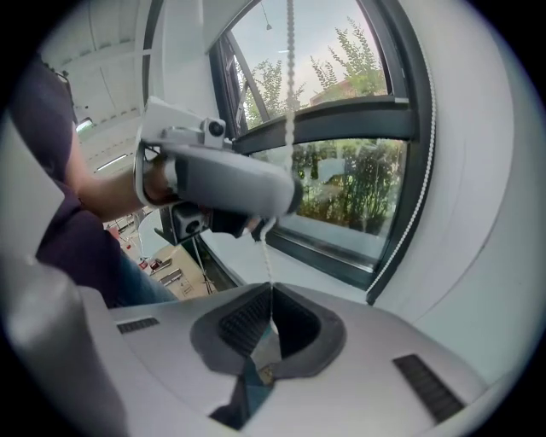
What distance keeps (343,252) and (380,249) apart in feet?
0.607

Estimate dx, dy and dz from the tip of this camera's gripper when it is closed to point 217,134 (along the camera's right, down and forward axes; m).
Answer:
(-0.052, -0.141, 0.005)

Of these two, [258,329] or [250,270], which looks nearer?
[258,329]

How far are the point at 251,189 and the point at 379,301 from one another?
0.577m

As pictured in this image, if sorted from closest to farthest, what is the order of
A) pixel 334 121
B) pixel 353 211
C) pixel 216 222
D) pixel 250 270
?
pixel 216 222 → pixel 334 121 → pixel 353 211 → pixel 250 270

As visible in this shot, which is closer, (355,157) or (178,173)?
(178,173)

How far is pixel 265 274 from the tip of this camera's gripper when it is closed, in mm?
584

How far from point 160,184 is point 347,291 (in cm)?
66.4

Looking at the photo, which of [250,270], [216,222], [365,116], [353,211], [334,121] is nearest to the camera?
[216,222]

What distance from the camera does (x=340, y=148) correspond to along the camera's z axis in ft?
1.466

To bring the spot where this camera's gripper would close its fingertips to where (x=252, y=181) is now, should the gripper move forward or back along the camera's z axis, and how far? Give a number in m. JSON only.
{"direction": "back", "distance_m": 0.047}

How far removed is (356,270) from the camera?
0.516 meters

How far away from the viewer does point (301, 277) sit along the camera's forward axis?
1.921 feet

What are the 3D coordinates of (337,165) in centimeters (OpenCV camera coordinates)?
(26.8, -23.4, 49.4)

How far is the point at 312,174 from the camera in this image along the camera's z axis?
1.956 feet

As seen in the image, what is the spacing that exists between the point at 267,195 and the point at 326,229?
69.8 centimetres

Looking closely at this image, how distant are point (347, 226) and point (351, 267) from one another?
0.201 m

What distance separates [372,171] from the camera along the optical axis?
1.342 ft

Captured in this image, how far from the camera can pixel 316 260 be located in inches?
24.61

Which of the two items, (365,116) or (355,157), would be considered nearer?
(365,116)

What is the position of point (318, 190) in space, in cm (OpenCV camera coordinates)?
(22.0, -14.6, 61.9)

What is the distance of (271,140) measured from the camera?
0.453 metres

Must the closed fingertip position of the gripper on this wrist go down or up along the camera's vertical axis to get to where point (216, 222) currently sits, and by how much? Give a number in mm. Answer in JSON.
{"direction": "up", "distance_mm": 50}

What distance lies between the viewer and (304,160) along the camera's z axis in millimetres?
587

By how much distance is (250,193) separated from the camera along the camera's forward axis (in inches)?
2.44

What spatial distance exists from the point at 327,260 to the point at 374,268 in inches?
9.17

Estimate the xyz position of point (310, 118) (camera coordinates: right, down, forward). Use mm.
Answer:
(104, -301, 316)
